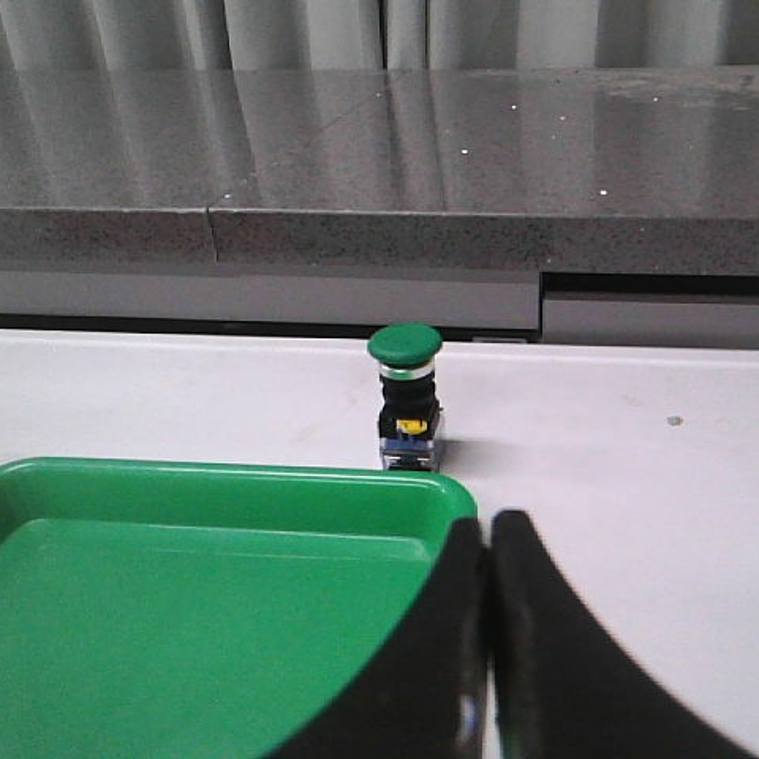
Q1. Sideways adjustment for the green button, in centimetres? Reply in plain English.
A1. Lining my fingers up with the green button takes a sideways move of 4.4 cm to the left.

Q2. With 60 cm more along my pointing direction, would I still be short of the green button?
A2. no

